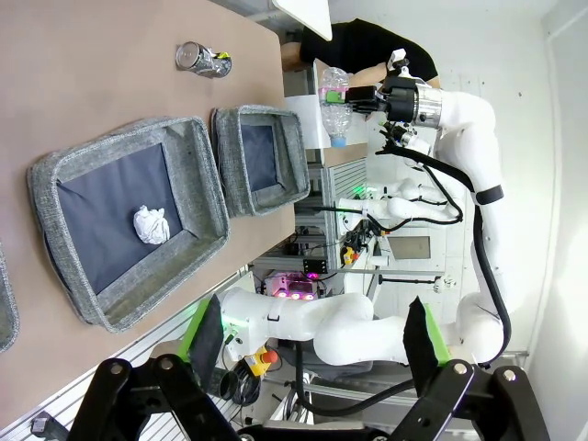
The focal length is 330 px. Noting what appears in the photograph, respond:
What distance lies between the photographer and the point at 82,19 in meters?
0.389

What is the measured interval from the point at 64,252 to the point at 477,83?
2.475m

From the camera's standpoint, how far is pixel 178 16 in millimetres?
581

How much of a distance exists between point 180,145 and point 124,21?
0.872ft

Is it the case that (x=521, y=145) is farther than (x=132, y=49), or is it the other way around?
(x=521, y=145)

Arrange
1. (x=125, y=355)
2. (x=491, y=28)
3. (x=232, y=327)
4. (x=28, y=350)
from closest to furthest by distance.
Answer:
(x=28, y=350), (x=125, y=355), (x=232, y=327), (x=491, y=28)

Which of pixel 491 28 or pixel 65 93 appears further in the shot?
pixel 491 28

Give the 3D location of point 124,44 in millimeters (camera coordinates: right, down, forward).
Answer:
(-294, -324, 477)

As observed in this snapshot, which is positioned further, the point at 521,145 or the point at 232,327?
the point at 521,145

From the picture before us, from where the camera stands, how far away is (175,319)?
0.632m

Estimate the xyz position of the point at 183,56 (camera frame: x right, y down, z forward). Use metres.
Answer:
(-0.212, -0.337, 0.574)

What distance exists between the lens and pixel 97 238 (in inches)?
18.02

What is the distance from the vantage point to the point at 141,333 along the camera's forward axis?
51.8 centimetres

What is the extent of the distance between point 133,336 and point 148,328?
0.038 meters

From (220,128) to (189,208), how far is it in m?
0.175

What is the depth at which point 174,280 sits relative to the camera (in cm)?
53.3

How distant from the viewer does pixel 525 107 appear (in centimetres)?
184.5

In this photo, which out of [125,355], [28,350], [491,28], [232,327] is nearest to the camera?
[28,350]

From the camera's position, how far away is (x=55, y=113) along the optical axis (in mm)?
381

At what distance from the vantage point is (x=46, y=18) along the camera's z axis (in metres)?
0.330

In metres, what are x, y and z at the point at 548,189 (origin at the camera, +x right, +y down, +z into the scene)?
(1.881, -0.278, 1.918)

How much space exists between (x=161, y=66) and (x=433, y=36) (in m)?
2.142

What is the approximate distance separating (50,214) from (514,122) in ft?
8.372
